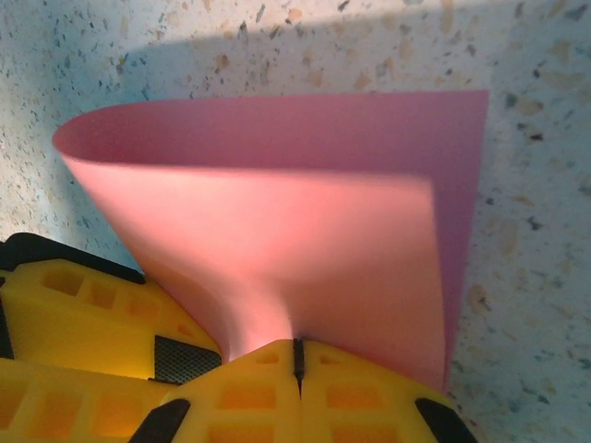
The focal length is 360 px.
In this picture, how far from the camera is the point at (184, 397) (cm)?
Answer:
6.4 cm
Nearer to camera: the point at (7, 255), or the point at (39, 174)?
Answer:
The point at (7, 255)
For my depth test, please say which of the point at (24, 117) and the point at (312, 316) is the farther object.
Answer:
The point at (24, 117)
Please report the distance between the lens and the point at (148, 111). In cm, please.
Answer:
9.9 cm
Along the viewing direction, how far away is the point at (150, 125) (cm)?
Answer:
9.8 cm
